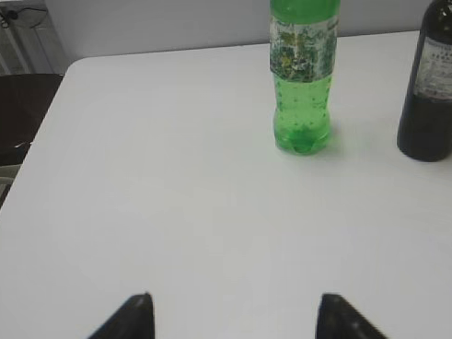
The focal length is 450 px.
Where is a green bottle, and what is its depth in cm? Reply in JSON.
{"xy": [303, 25], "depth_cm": 35.3}
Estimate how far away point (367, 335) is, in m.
0.095
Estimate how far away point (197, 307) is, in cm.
34.7
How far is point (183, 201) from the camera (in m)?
0.422
